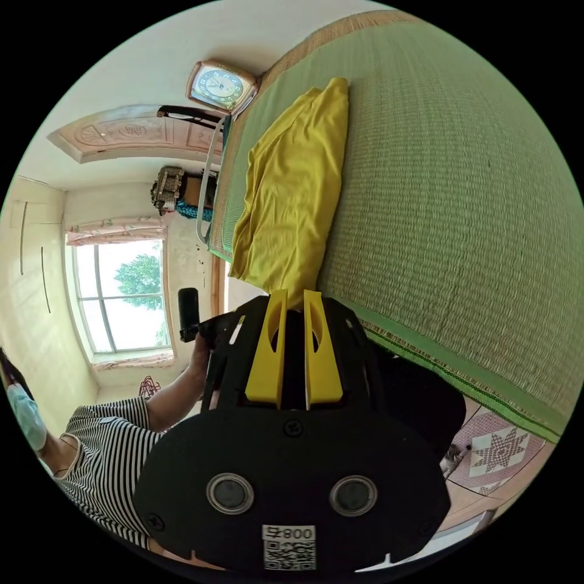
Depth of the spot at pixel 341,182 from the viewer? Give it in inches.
6.9 inches
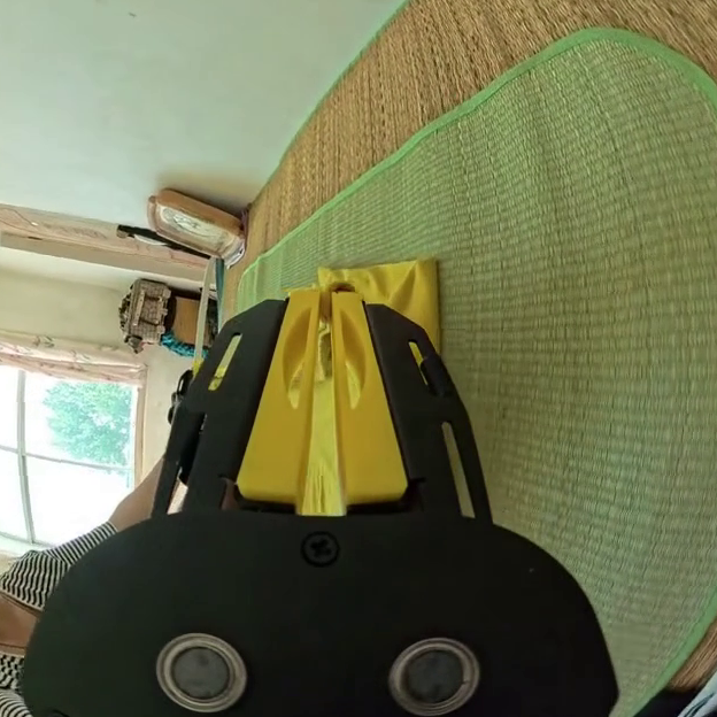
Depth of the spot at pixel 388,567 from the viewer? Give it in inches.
2.0 inches
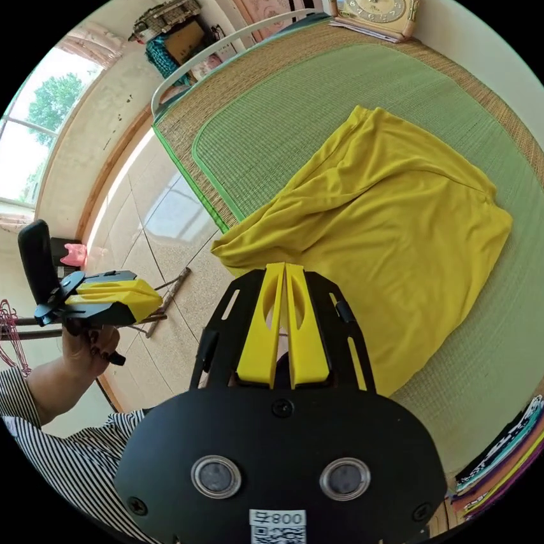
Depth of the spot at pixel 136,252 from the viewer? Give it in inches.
44.3 inches
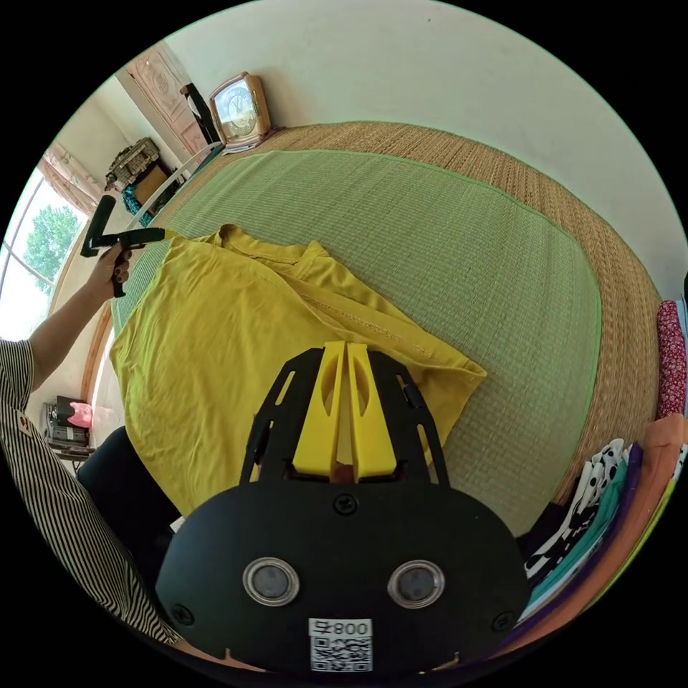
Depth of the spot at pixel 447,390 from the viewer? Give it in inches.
6.5 inches
